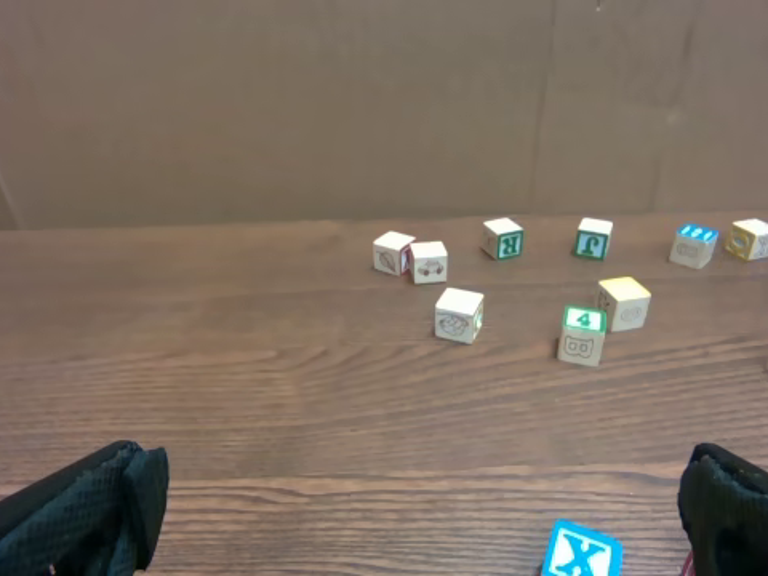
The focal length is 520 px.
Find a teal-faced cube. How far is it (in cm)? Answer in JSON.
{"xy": [596, 229], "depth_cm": 50.7}
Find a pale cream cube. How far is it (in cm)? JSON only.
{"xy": [460, 303], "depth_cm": 39.6}
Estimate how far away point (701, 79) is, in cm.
55.1
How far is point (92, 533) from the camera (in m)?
0.077
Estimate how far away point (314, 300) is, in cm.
46.2
